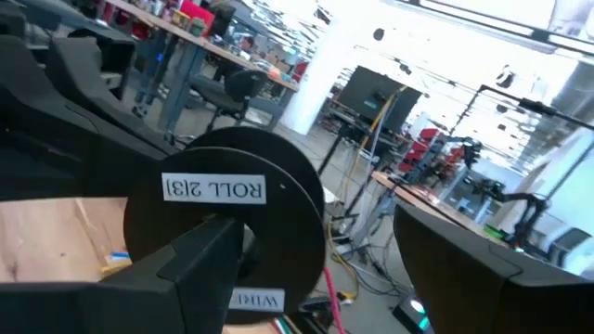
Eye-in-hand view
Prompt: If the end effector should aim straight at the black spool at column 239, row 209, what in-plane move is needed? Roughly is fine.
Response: It needs 1 inch left and 0 inches up.

